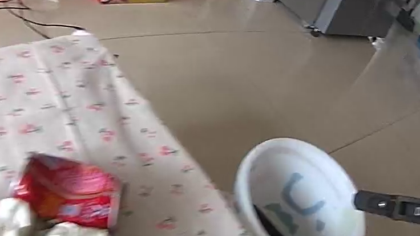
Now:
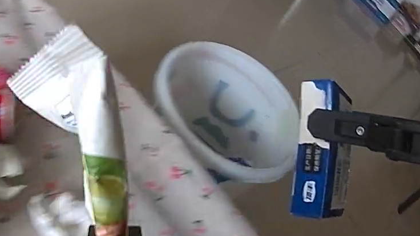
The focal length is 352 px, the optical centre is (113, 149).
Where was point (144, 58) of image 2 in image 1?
[221, 134]
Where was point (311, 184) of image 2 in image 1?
moved
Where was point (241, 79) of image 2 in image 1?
[315, 173]
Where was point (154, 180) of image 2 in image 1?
out of view
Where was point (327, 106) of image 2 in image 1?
moved
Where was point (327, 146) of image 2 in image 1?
moved
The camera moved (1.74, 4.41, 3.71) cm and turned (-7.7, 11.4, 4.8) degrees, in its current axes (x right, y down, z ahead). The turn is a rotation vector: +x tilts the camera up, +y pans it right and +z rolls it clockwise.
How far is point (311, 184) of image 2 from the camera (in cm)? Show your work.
Match in image 1: it moved, so can't triangulate
Depth by eye ≈ 19.4 cm
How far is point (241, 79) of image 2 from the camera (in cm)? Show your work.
Match in image 1: (315, 173)
Lens distortion: too large to triangulate
Depth by eye ≈ 44.0 cm
